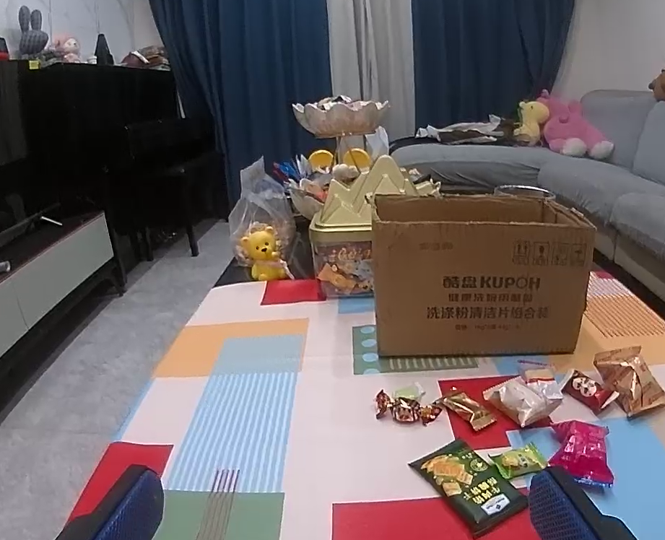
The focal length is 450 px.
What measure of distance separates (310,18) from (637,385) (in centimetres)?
285.4

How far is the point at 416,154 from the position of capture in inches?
86.07

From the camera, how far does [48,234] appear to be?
149.3cm

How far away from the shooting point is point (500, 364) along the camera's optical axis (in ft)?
1.463

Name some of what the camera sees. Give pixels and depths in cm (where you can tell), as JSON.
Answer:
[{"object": "small light green packet", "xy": [521, 460], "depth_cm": 29.5}, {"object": "dark green packet", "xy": [467, 484], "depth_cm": 28.4}, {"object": "clear white packet", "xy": [525, 399]}, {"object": "foil-wrapped candy", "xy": [402, 408], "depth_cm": 37.1}]

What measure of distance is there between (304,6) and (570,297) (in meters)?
2.772

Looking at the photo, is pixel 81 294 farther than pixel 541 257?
Yes

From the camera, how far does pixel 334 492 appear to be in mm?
305

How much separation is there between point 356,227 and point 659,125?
213.7 cm

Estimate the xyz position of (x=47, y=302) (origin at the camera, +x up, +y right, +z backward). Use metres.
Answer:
(-0.075, -0.989, -1.315)

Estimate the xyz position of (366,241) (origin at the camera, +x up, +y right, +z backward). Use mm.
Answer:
(39, 45, -598)

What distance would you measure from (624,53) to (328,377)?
3.048 m

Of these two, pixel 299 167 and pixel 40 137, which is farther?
pixel 40 137

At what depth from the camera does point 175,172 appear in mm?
2097

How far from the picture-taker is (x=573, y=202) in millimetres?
1661

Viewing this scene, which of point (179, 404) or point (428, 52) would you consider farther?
point (428, 52)

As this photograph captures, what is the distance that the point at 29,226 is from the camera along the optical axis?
5.135 feet

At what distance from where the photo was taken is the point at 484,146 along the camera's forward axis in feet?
7.276
